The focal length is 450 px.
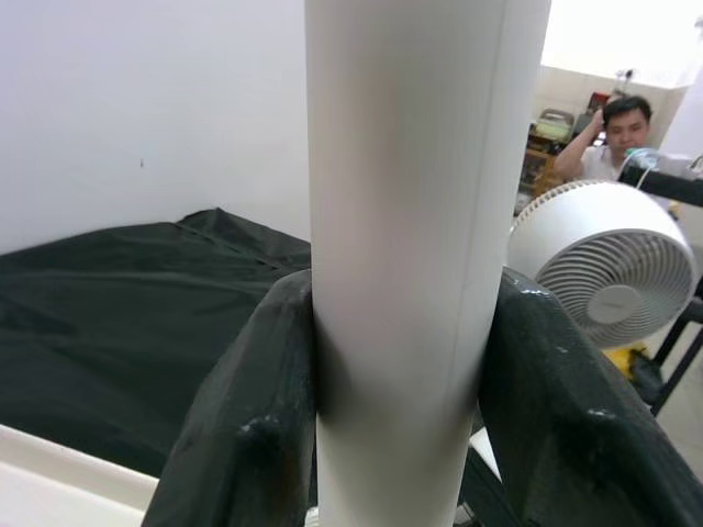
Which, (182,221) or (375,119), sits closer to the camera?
(375,119)

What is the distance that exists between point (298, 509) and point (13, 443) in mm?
349

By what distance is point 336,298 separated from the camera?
0.070 m

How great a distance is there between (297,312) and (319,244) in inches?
0.48

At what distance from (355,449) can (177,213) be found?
0.672 meters

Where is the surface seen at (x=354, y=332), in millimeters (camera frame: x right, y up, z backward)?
(0, -11, -70)

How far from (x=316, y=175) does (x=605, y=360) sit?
0.163 ft

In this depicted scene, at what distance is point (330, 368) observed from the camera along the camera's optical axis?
0.076 meters

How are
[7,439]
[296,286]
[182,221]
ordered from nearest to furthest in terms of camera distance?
[296,286]
[7,439]
[182,221]

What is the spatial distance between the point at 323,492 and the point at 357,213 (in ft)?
0.209

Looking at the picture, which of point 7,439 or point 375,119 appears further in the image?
point 7,439

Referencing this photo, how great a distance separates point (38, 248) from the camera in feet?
1.693

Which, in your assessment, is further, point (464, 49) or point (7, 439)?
point (7, 439)

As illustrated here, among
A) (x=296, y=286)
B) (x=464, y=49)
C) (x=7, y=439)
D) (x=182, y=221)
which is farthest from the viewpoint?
(x=182, y=221)

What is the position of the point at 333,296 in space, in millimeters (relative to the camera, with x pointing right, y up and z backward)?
(-4, -5, -70)

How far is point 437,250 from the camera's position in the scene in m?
0.063

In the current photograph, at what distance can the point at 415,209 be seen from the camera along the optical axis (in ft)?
0.202

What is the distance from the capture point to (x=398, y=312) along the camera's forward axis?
0.066 m

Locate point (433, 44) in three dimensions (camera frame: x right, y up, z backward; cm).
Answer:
(1.0, 2.8, -5.6)

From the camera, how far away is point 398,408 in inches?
2.89

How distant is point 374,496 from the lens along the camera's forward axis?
0.085 metres

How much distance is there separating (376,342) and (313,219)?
22 mm

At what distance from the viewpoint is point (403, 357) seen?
0.227 ft
